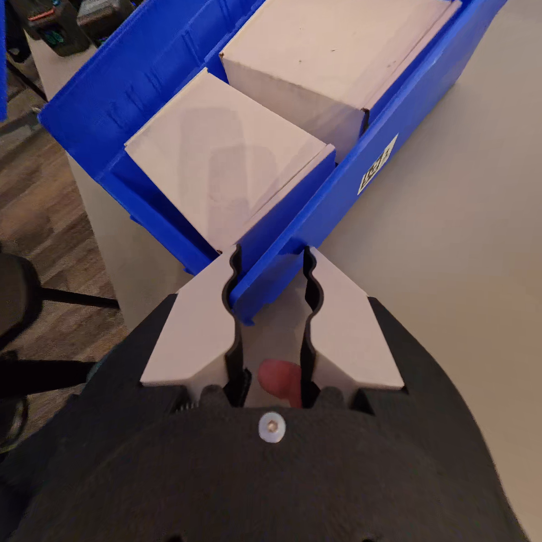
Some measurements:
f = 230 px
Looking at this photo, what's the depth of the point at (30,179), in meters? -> Maybe 1.537 meters.
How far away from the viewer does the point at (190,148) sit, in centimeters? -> Roughly 17.2 centimeters.
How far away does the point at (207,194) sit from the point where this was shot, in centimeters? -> Roughly 15.7 centimeters.
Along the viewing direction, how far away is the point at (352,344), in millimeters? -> Approximately 73 millimeters.
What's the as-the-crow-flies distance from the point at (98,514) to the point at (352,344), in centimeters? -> approx 6.8 centimeters
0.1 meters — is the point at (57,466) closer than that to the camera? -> yes
